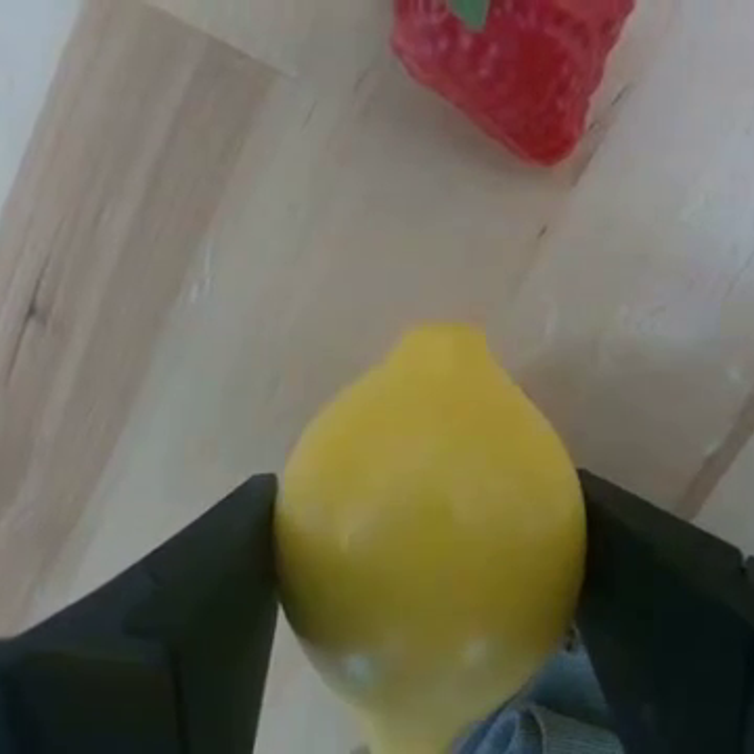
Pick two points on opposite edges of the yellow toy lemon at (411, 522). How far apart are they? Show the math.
Actual size: about 4.3 cm
Edge pixels: (327, 406), (526, 678)
Size in pixels = sqrt((526 - 327)^2 + (678 - 406)^2) = 337 px
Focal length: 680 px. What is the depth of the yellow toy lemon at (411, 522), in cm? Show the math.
Distance from the camera = focal length * actual size / size in pixels = 680 * 4.3 / 337 = 8.7 cm
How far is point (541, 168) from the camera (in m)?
0.108
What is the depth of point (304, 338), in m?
0.119
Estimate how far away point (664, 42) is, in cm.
10.2
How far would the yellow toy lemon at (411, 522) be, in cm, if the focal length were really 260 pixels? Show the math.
Distance from the camera = focal length * actual size / size in pixels = 260 * 4.3 / 337 = 3.3 cm
